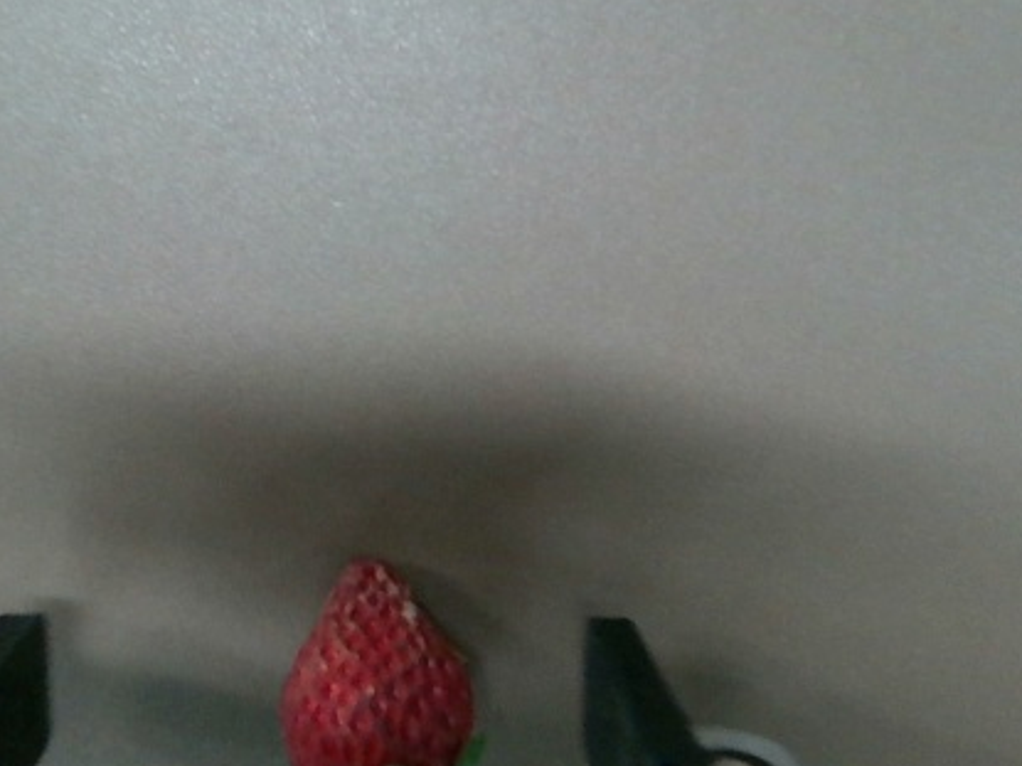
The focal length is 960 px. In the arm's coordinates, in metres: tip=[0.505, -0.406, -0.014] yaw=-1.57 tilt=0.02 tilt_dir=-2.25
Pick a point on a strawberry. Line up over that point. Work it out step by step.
Strawberry: pixel (378, 695)
Spot straight below the gripper: (317, 642)
Offset right in the image ≈ 0.010 m
Offset up in the image ≈ 0.005 m (measured parallel to the ground, though from here the point appears below the landing spot)
Image right, in the arm's axes = (cos(yaw), sin(yaw)) = (cos(-1.57), sin(-1.57)) = (0.001, -1.000)
Image up, in the arm's axes = (-sin(yaw), cos(yaw)) = (1.000, 0.001)
Move = offset right * image right + offset up * image up = 0.010 * (0.001, -1.000) + 0.005 * (1.000, 0.001) = (0.005, -0.010) m
Target = tip + move = (0.505, -0.406) + (0.005, -0.010) = (0.510, -0.416) m
Distance to move = sqrt(0.005^2 + (-0.010)^2) = 0.011 m
Lined up before the move (within 0.02 m)? 0.011 < 0.02, so yes
